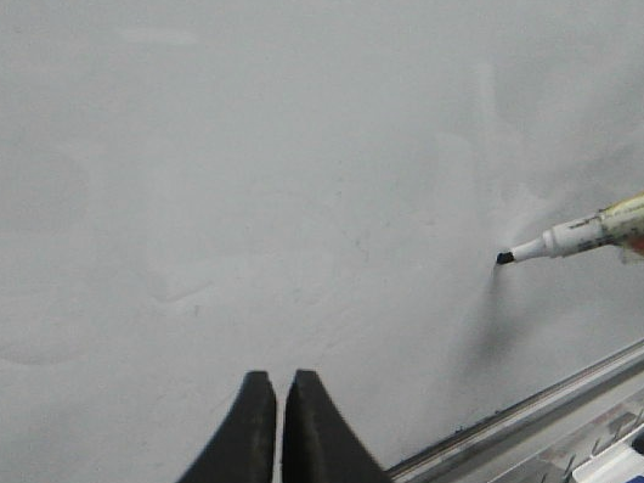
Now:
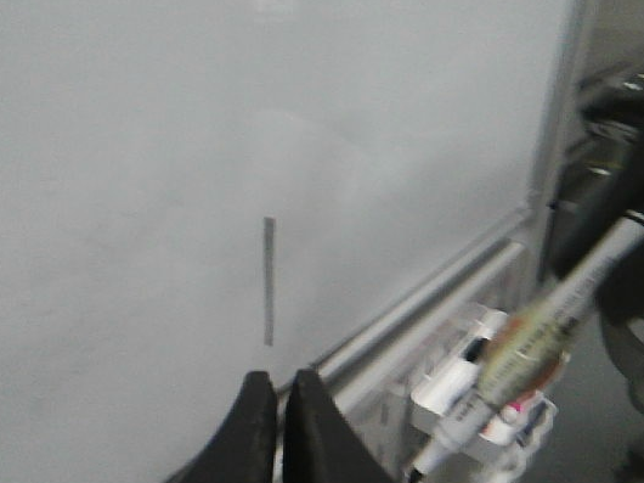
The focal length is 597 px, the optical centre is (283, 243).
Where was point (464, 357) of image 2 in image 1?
[631, 444]
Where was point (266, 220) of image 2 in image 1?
[500, 263]
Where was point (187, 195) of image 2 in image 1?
[445, 226]
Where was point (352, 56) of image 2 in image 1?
[623, 112]
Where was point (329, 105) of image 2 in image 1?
[588, 158]
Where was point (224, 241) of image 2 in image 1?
[460, 276]
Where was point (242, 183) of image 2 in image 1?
[491, 222]
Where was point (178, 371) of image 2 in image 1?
[388, 392]
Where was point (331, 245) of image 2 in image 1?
[547, 299]
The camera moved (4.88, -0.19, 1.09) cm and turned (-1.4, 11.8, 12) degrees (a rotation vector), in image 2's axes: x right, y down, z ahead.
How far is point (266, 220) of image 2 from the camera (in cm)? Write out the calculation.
In image 1: (500, 263)
Lens distortion: small
With the camera's turn undone = (500, 263) rotated by (1.4, -11.8, -12) degrees = (368, 217)
Parallax in x = 368 − 266 = 102 px
Pixels from centre = 368 − 283 = 85 px
Depth = (focal length × move right − pixels from centre × move ahead) ÷ parallax = (597 × 4.88 − 85 × 1.09) ÷ 102 = (2913.36 − 92.65) ÷ 102 = 2820.71 ÷ 102 = 27.7 cm
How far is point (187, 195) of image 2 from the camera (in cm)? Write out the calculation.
In image 1: (445, 226)
Lens distortion: small
With the camera's turn undone = (445, 226) rotated by (1.4, -11.8, -12) degrees = (311, 193)
Parallax in x = 311 − 187 = 124 px
Pixels from centre = 311 − 283 = 28 px
Depth = (focal length × move right − pixels from centre × move ahead) ÷ parallax = (597 × 4.88 − 28 × 1.09) ÷ 124 = (2913.36 − 30.52) ÷ 124 = 2882.84 ÷ 124 = 23.2 cm
